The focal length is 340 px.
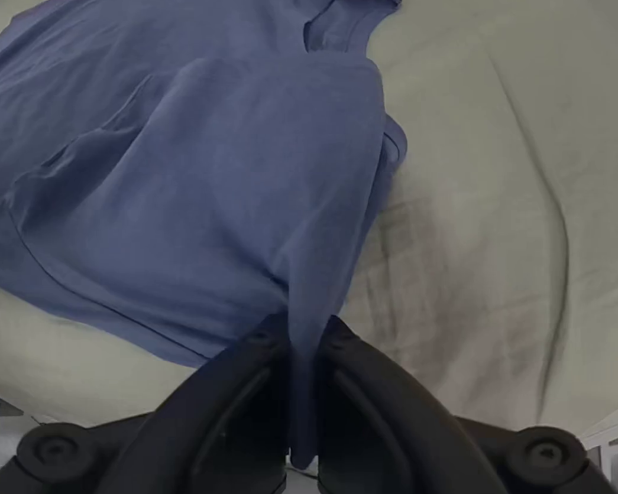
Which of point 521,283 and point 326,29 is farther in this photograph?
point 326,29

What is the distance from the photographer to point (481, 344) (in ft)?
0.411

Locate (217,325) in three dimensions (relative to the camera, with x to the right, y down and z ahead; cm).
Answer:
(-4.0, 3.6, 14.5)

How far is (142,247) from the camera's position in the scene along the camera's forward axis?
6.16 inches

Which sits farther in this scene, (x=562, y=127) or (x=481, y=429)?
(x=562, y=127)

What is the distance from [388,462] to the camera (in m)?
0.061

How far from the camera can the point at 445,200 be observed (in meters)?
0.151

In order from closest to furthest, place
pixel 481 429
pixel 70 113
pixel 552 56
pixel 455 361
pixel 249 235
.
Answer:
pixel 481 429
pixel 455 361
pixel 249 235
pixel 552 56
pixel 70 113

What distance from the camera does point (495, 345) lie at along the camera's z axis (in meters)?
0.124

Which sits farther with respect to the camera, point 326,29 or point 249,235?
point 326,29

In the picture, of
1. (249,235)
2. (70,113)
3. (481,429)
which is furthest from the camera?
(70,113)

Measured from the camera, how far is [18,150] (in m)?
0.201

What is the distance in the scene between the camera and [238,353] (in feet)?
0.293

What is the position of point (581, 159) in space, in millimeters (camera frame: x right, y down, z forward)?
(157, -41, 148)

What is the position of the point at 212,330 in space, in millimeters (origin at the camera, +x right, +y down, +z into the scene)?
(-42, 38, 145)

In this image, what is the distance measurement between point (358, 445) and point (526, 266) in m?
0.110

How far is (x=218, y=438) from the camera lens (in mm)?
62

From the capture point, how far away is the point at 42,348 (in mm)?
149

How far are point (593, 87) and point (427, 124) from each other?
147mm

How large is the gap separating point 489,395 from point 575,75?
22.4 centimetres

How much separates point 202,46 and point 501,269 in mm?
251

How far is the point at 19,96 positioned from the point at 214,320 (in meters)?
0.314
